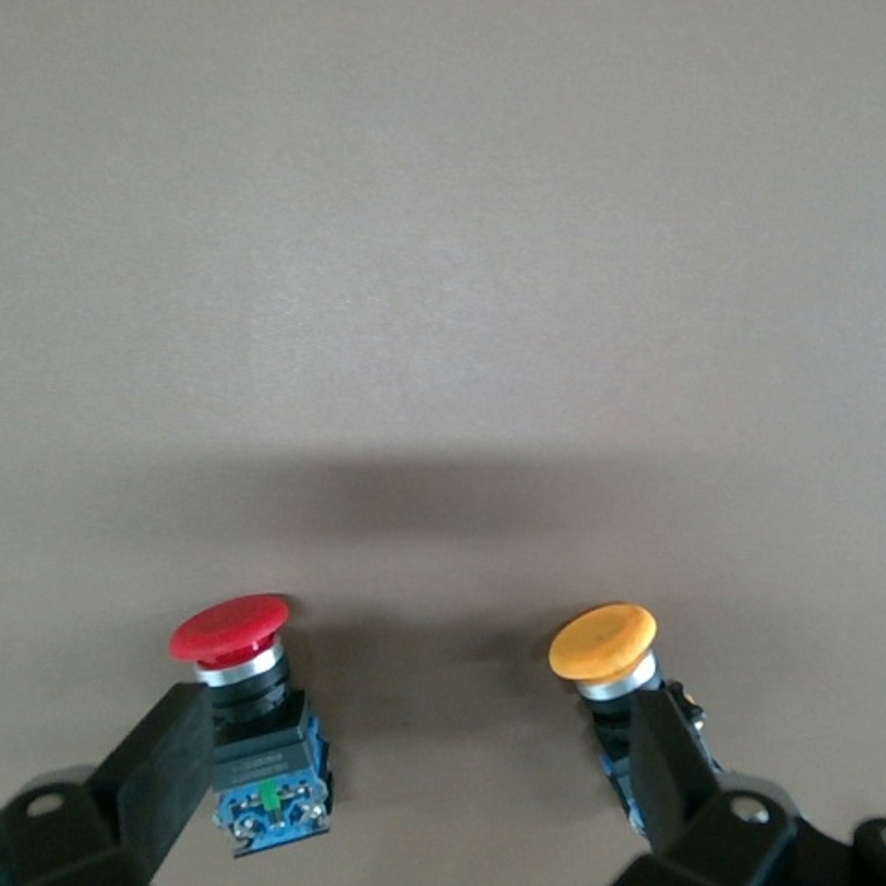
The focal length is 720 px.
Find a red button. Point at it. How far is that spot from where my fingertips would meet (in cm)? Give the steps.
Where the fingertips would meet: at (428, 705), depth ≈ 16.4 cm
Red button: at (226, 635), depth ≈ 23.0 cm
Ahead = object depth - fingertip depth = 23.0 - 16.4 = 6.6 cm
Right of the fingertips ≈ -7.0 cm
Down from the fingertips ≈ 0.2 cm
Straight-line distance = √(ahead² + right² + down²) = √(6.6² + (-7.0)² + 0.2²) = 9.6 cm
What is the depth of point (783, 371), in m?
0.265
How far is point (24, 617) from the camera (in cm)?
24.9
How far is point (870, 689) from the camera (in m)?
0.278
